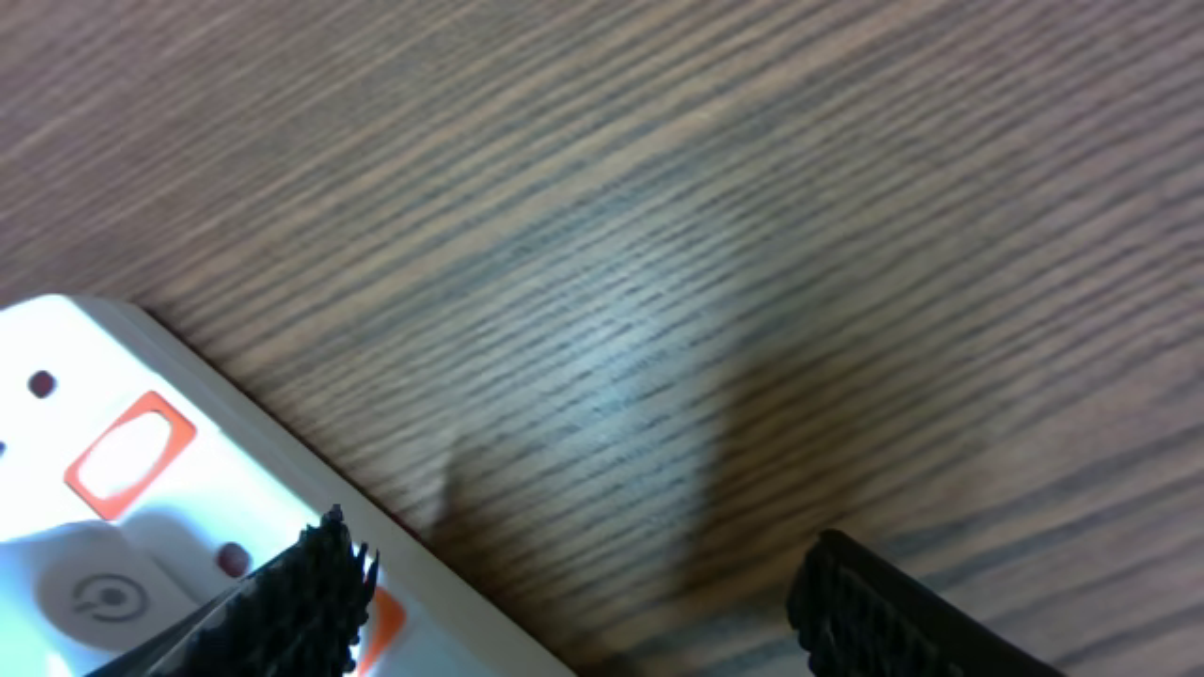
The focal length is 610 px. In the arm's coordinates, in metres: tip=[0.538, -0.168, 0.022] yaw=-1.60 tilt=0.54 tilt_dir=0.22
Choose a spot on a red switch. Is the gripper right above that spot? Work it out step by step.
Red switch: at (130, 454)
Going straight down, the gripper lands at: (617, 520)
Gap right in the image: about -0.091 m
Gap up in the image: about 0.013 m
Image right, in the arm's axes = (cos(yaw), sin(yaw)) = (cos(-1.60), sin(-1.60)) = (-0.029, -1.000)
Image up, in the arm's axes = (-sin(yaw), cos(yaw)) = (1.000, -0.029)
Move = gap right * image right + gap up * image up = -0.091 * (-0.029, -1.000) + 0.013 * (1.000, -0.029) = (0.016, 0.091) m
Target = tip + move = (0.538, -0.168) + (0.016, 0.091) = (0.554, -0.077) m
Distance to move = sqrt(0.016^2 + 0.091^2) = 0.092 m
Lined up (within 0.02 m)? 0.092 >= 0.02, so no
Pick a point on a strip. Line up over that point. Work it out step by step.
Strip: at (95, 546)
Going straight down, the gripper lands at: (617, 520)
Gap right in the image: about -0.078 m
Gap up in the image: about 0.002 m
Image right, in the arm's axes = (cos(yaw), sin(yaw)) = (cos(-1.60), sin(-1.60)) = (-0.029, -1.000)
Image up, in the arm's axes = (-sin(yaw), cos(yaw)) = (1.000, -0.029)
Move = gap right * image right + gap up * image up = -0.078 * (-0.029, -1.000) + 0.002 * (1.000, -0.029) = (0.004, 0.078) m
Target = tip + move = (0.538, -0.168) + (0.004, 0.078) = (0.542, -0.090) m
Distance to move = sqrt(0.004^2 + 0.078^2) = 0.078 m
Lined up before moving (within 0.02 m)? 0.078 >= 0.02, so no
